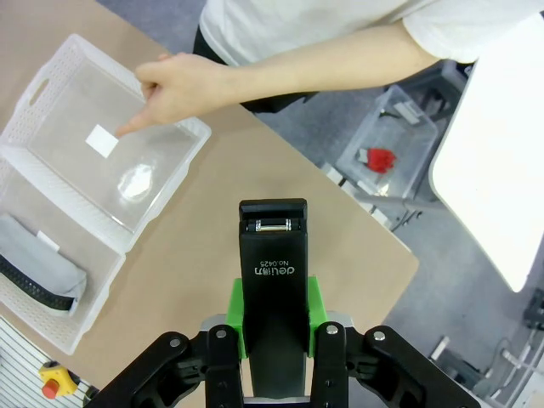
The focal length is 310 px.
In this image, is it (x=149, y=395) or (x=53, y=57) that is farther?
(x=53, y=57)

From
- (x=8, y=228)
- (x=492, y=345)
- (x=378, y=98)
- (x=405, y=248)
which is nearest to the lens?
(x=8, y=228)

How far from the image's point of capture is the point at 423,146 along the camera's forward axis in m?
1.501

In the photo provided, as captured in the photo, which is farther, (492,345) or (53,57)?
(492,345)

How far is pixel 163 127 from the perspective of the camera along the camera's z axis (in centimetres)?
46.4

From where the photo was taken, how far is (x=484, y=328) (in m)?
1.889

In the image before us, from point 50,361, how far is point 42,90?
0.620m

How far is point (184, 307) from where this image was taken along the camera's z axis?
494 mm

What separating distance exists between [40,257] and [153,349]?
45.5 centimetres

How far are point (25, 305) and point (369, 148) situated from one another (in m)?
1.535

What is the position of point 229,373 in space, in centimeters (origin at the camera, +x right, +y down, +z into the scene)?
(-1.4, 5.5, 9.2)

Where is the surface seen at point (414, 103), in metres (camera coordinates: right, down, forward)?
(0.775, -0.579, 1.493)

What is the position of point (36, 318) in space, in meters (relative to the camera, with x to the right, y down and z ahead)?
(-0.393, 0.182, 0.382)

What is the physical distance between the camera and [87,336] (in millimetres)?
454

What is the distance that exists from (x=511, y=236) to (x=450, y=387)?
87.7cm

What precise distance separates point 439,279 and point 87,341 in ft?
6.112

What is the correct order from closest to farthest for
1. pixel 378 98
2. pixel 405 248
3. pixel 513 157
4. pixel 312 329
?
pixel 312 329 < pixel 405 248 < pixel 513 157 < pixel 378 98

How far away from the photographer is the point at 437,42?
290 millimetres

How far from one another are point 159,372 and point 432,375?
0.310 feet

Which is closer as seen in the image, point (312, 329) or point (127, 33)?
point (312, 329)

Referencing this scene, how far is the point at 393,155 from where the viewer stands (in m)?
1.527

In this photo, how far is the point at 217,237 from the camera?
500 mm

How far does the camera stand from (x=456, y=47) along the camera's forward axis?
0.933ft
